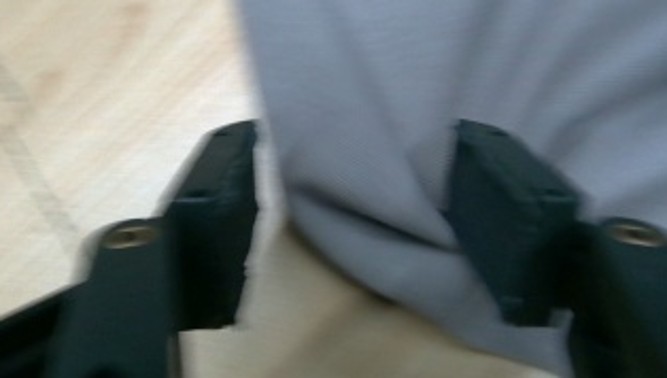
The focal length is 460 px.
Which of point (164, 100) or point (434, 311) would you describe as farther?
point (164, 100)

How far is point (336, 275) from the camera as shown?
11.5 cm

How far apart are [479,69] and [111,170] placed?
0.103m

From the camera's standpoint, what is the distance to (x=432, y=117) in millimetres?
107

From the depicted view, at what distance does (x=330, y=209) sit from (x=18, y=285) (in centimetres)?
9.2

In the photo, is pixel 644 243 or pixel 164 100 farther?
pixel 164 100

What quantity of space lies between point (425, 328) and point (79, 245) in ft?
0.310

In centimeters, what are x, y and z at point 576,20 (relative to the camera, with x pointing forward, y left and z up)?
(11.3, -6.0, 4.2)

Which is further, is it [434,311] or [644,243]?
[434,311]

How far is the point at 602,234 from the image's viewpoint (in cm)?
7.2

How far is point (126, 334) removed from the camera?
0.057 meters

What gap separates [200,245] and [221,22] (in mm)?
87

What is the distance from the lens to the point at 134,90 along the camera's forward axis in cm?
13.6

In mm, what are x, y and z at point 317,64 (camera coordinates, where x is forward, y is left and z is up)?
(113, 4, 31)

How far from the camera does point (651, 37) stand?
10.8 cm

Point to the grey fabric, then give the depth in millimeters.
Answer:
[512,43], 113 millimeters

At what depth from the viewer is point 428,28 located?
11.6 cm

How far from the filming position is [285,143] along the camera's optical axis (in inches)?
4.10
